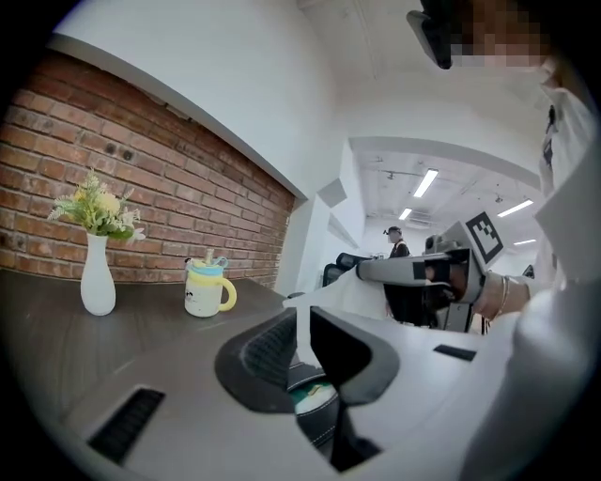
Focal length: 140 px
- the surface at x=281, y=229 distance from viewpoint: 110.3 cm
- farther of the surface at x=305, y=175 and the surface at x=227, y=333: the surface at x=305, y=175
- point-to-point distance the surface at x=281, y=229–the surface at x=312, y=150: 68.0 cm
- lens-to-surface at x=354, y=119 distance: 111.7 cm
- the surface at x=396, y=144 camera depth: 101.5 cm
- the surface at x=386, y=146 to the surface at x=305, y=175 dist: 89.2 cm
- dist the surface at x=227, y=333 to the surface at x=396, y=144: 173.8 cm
